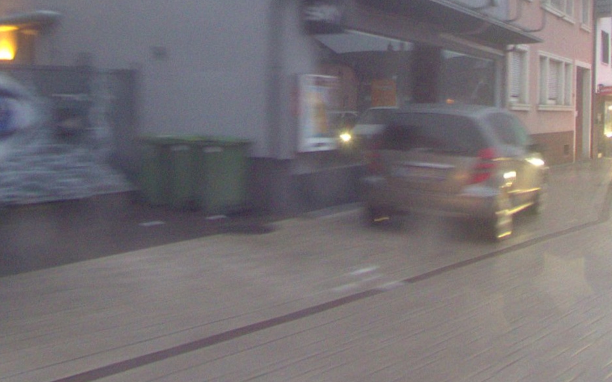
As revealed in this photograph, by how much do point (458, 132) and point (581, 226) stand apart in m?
2.50

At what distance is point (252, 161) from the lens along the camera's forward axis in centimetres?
938

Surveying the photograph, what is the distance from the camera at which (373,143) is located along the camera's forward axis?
8.29 metres

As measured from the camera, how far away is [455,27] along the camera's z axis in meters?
12.8

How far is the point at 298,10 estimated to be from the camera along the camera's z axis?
8835 millimetres

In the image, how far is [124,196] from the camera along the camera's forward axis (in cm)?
1046

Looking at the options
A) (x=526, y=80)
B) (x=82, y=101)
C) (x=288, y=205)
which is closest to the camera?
(x=288, y=205)

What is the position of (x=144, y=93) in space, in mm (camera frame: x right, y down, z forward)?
(-2682, -1546, 10483)

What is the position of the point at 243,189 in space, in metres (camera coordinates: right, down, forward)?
(-0.89, -0.02, 9.11)

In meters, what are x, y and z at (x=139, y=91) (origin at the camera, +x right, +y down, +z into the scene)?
(-2.77, -1.59, 10.53)

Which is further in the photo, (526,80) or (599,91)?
(599,91)

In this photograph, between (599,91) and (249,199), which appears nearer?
(249,199)

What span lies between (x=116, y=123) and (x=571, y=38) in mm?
17931

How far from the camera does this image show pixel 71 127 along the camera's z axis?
31.4 feet

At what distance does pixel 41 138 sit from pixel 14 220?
149cm

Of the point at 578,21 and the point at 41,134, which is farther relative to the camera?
the point at 578,21

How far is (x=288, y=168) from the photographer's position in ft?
29.8

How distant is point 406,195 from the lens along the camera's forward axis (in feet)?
26.2

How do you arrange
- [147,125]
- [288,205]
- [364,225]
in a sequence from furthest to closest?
1. [147,125]
2. [288,205]
3. [364,225]

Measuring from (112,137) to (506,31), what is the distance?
912 cm

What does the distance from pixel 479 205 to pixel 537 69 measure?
1309 centimetres

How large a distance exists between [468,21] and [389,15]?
2444mm

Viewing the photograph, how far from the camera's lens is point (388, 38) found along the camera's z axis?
12.5 m
